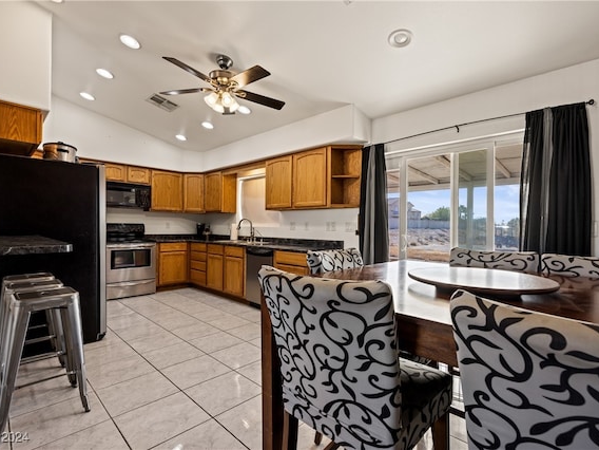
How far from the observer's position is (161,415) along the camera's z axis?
73.9 inches

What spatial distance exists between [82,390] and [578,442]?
7.83 ft

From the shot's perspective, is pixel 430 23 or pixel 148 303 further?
pixel 148 303

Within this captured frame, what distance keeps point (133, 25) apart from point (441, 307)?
3377 mm

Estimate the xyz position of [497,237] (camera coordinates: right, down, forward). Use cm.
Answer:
(190, 12, 285)

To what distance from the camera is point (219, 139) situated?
5.20 m

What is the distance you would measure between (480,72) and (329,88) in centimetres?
139

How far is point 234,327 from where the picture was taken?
3440mm

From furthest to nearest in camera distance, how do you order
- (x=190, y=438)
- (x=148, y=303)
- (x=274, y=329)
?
(x=148, y=303)
(x=190, y=438)
(x=274, y=329)

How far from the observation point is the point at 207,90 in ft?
9.02

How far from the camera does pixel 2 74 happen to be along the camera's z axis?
233 centimetres

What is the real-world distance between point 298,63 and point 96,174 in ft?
7.33

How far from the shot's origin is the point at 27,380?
2.31 meters

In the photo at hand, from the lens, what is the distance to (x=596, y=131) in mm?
2264

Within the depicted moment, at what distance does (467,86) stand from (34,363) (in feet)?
15.0

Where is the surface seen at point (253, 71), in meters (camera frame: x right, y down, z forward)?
(-0.37, -1.23, 2.43)

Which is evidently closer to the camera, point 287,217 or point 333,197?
point 333,197

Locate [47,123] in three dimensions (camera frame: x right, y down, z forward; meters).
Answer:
(-3.52, -1.43, 4.32)

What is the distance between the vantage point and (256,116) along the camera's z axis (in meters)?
4.12

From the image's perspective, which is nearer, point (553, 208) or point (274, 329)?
point (274, 329)

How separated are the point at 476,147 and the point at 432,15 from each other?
55.4 inches

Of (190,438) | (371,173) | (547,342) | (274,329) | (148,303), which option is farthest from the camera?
(148,303)

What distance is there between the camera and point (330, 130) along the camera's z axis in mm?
3626
